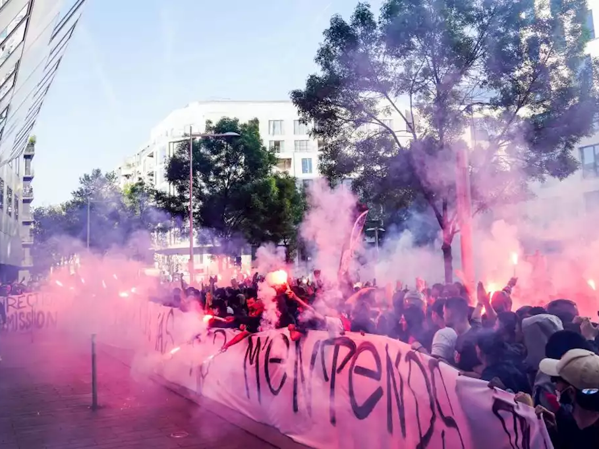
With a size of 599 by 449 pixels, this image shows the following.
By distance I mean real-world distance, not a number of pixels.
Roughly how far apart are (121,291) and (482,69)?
11.2m

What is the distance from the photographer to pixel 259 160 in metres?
28.7

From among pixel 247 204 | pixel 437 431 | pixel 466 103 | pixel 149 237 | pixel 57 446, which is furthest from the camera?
pixel 149 237

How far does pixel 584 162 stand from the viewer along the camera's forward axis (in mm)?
28330

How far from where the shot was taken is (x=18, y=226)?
140 ft

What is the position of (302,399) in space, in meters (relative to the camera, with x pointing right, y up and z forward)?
(0.03, -1.80, 6.10)

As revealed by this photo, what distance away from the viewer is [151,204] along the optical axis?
36.0 m

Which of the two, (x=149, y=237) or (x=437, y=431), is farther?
(x=149, y=237)

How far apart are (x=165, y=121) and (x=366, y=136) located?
185 feet

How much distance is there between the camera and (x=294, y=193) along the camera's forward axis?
30813mm

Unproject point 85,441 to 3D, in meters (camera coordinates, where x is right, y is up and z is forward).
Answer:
(-2.32, -2.35, 6.42)

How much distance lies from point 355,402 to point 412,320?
1.62 m

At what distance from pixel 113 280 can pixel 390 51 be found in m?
11.2

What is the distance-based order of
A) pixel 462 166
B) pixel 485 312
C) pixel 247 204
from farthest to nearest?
1. pixel 247 204
2. pixel 462 166
3. pixel 485 312

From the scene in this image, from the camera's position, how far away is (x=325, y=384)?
5763mm

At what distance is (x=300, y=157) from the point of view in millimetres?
60291

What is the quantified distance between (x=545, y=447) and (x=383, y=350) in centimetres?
184

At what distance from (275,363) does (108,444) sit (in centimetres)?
195

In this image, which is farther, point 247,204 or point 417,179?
point 247,204

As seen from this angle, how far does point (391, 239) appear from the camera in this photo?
27.9 metres

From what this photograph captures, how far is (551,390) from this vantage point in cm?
373

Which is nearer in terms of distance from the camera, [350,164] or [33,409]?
[33,409]

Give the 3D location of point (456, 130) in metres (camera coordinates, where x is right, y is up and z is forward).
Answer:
(3.92, 2.35, 15.00)
